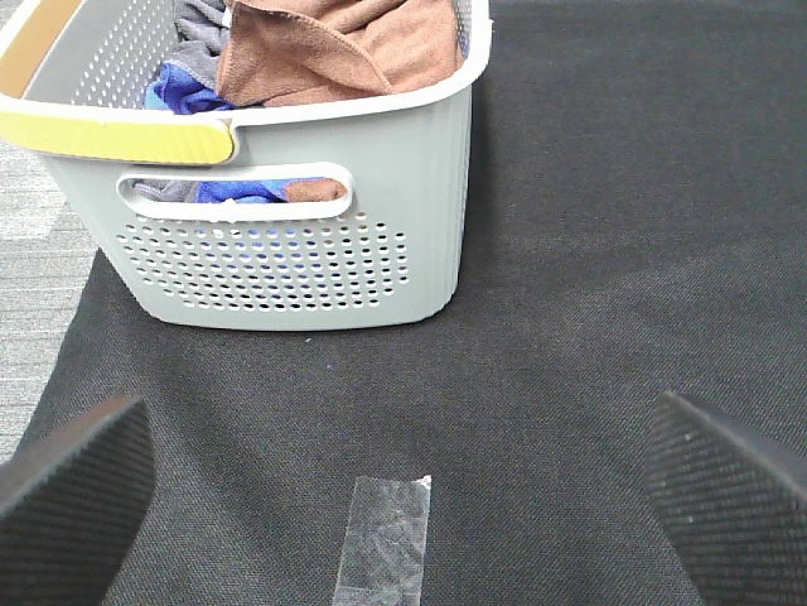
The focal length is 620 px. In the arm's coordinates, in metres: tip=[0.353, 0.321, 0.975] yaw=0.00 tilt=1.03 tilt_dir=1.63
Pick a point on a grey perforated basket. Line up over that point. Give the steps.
Grey perforated basket: pixel (304, 241)
Where the gripper would land: below the image
Offset right in the image ≈ -0.065 m
Offset up in the image ≈ 0.186 m
Image right, in the arm's axes = (cos(yaw), sin(yaw)) = (cos(0.00), sin(0.00)) = (1.000, 0.000)
Image up, in the arm's axes = (-sin(yaw), cos(yaw)) = (0.000, 1.000)
Move = offset right * image right + offset up * image up = -0.065 * (1.000, 0.000) + 0.186 * (0.000, 1.000) = (-0.065, 0.186) m
New position = tip + move = (0.353, 0.321) + (-0.065, 0.186) = (0.288, 0.507) m
Length of the move = sqrt((-0.065)^2 + 0.186^2) = 0.197 m
Lined up to begin with (within 0.02 m)? 0.197 >= 0.02, so no
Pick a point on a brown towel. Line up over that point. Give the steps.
Brown towel: pixel (330, 48)
Where the gripper would land: below the image
Offset right in the image ≈ -0.060 m
Offset up in the image ≈ 0.357 m
Image right, in the arm's axes = (cos(yaw), sin(yaw)) = (cos(0.00), sin(0.00)) = (1.000, 0.000)
Image up, in the arm's axes = (-sin(yaw), cos(yaw)) = (0.000, 1.000)
Move = offset right * image right + offset up * image up = -0.060 * (1.000, 0.000) + 0.357 * (0.000, 1.000) = (-0.060, 0.357) m
New position = tip + move = (0.353, 0.321) + (-0.060, 0.357) = (0.293, 0.678) m
Length of the move = sqrt((-0.060)^2 + 0.357^2) = 0.362 m
Lined up to begin with (within 0.02 m)? 0.362 >= 0.02, so no
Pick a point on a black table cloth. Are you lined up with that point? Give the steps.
Black table cloth: pixel (593, 253)
Where the gripper would land: below the image
Offset right in the image ≈ 0.128 m
Offset up in the image ≈ 0.251 m
Image right, in the arm's axes = (cos(yaw), sin(yaw)) = (cos(0.00), sin(0.00)) = (1.000, 0.000)
Image up, in the arm's axes = (-sin(yaw), cos(yaw)) = (0.000, 1.000)
Move = offset right * image right + offset up * image up = 0.128 * (1.000, 0.000) + 0.251 * (0.000, 1.000) = (0.128, 0.251) m
New position = tip + move = (0.353, 0.321) + (0.128, 0.251) = (0.481, 0.572) m
Length of the move = sqrt(0.128^2 + 0.251^2) = 0.282 m
Lined up (within 0.02 m)? 0.282 >= 0.02, so no
